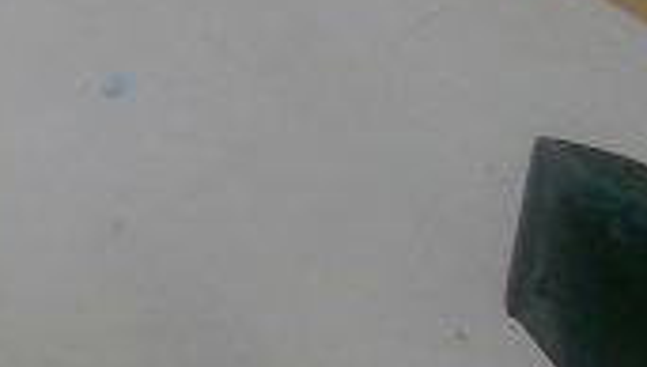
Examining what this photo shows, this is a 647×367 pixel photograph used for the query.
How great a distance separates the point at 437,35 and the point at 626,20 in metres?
0.13

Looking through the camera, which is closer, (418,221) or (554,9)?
(418,221)

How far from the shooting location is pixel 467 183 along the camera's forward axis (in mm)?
299

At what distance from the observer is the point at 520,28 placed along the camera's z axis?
0.40 meters

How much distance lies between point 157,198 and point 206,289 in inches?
1.32

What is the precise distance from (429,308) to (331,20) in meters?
0.14

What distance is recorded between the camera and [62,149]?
23.5 centimetres

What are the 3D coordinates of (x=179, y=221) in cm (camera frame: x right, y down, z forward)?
(-4.2, 1.1, 23.4)

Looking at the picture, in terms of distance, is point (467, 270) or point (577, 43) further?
point (577, 43)

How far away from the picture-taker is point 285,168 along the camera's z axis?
268mm

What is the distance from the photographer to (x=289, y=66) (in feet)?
1.01

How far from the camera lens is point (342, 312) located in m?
0.23

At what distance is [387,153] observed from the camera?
293 millimetres

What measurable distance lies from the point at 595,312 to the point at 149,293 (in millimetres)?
141

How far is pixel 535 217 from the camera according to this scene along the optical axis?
0.10 meters

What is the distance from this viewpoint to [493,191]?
0.30m

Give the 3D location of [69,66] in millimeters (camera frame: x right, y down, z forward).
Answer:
(-84, -39, 263)

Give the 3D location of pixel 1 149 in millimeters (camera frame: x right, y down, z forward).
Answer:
(-93, -10, 226)

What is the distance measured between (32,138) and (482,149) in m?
0.16

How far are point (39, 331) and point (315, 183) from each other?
107 mm
